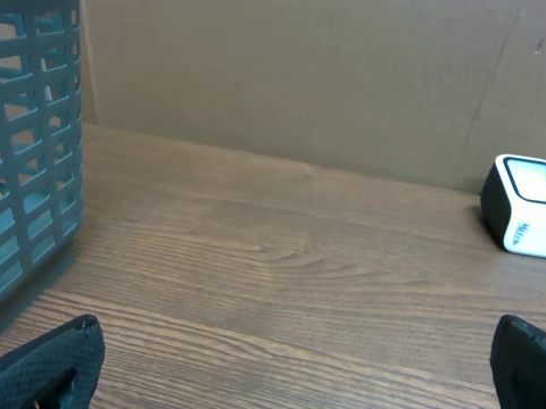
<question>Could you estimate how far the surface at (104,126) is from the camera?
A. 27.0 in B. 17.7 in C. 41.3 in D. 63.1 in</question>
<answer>A.</answer>
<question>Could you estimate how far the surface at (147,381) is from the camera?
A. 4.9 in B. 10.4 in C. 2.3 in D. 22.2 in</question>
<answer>B.</answer>
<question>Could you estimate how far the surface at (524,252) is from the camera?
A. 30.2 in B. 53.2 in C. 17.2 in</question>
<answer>C.</answer>
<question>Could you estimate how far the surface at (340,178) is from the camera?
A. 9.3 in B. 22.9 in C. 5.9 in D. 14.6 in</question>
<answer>B.</answer>
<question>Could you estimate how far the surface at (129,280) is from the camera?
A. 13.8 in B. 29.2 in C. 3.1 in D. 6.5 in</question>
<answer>A.</answer>
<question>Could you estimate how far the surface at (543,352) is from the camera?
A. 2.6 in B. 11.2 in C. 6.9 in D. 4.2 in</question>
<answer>A.</answer>
